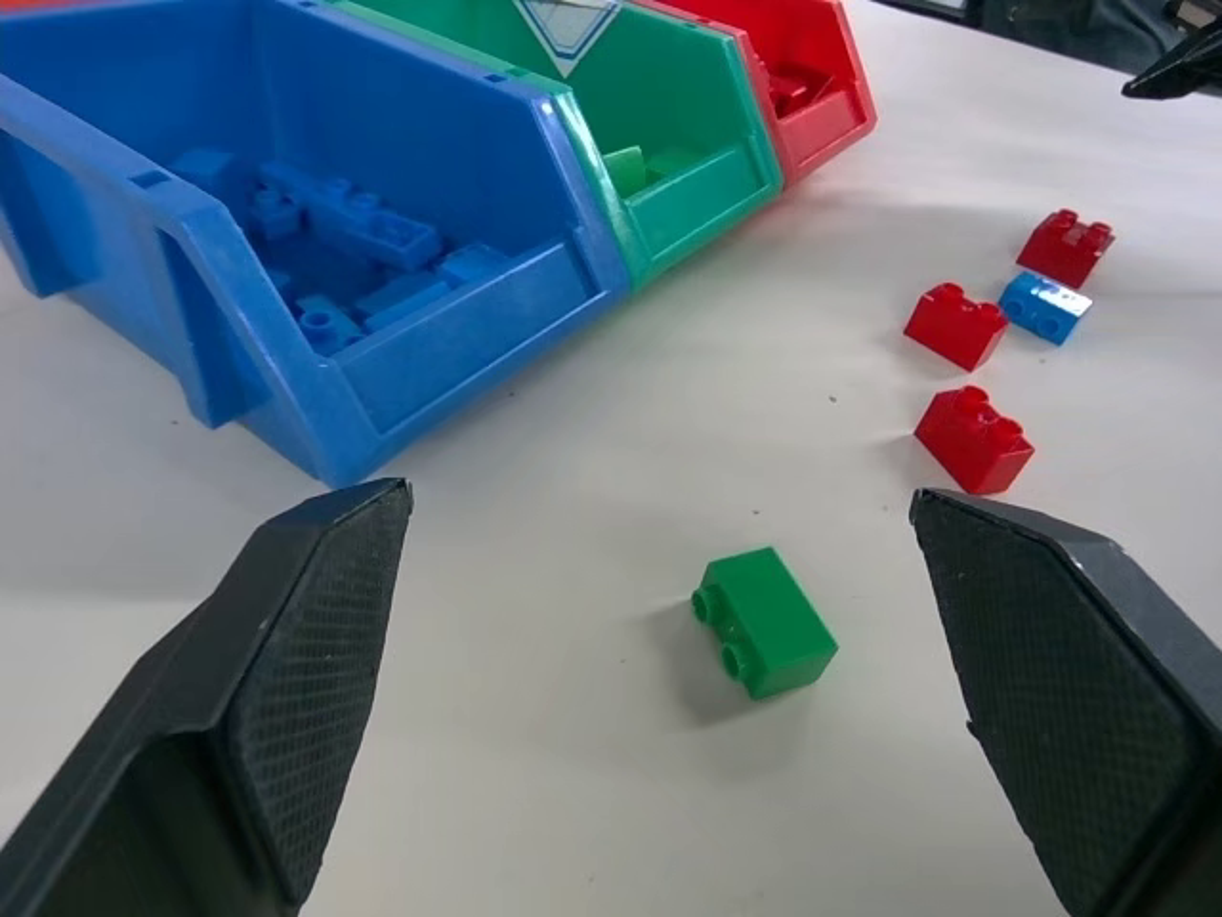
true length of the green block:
34 millimeters
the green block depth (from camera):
171 millimeters
